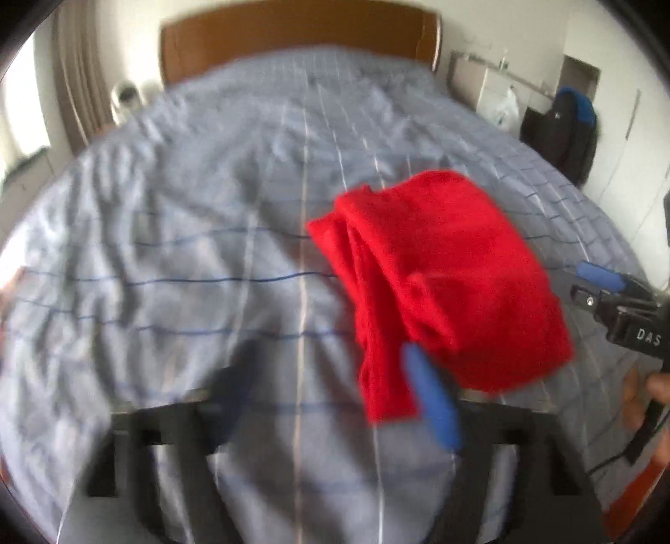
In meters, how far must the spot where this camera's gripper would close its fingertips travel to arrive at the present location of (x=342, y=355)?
0.042

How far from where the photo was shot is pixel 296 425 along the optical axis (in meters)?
0.138

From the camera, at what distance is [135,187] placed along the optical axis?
0.980 feet

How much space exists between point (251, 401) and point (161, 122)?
0.803m

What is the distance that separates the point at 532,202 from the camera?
1.093 ft

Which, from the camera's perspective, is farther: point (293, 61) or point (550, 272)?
point (293, 61)

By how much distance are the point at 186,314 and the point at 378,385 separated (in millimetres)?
155

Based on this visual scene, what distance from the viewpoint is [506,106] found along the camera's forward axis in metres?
1.011

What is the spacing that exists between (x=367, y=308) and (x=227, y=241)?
148 millimetres

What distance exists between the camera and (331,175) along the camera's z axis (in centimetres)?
31.7

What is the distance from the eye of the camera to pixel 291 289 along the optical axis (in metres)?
0.197

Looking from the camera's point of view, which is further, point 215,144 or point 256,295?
point 215,144

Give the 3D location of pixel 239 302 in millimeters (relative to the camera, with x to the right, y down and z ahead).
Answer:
(-73, 19, 193)

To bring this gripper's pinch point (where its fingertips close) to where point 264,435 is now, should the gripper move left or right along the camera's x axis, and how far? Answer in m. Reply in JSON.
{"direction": "left", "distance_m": 0.041}

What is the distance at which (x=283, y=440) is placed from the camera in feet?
0.431

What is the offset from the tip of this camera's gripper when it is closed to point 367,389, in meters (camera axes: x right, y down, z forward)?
(0.022, 0.034, 0.020)

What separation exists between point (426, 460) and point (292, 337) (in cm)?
12.3

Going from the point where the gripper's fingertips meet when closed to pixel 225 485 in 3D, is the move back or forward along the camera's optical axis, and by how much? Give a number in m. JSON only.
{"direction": "back", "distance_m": 0.021}

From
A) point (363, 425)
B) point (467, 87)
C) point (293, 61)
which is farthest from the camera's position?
point (467, 87)

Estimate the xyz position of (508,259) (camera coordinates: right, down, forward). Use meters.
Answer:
(0.145, -0.016, 0.178)

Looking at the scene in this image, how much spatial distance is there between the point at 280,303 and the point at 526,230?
1.084 feet

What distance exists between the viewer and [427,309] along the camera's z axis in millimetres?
144

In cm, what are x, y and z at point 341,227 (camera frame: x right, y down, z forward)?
(0.8, -4.3, 21.6)

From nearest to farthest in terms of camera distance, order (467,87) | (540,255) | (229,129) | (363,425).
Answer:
(363,425)
(540,255)
(229,129)
(467,87)

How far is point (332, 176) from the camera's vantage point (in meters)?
0.316

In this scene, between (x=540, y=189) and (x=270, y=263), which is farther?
(x=540, y=189)

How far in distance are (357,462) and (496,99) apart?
1.727 metres
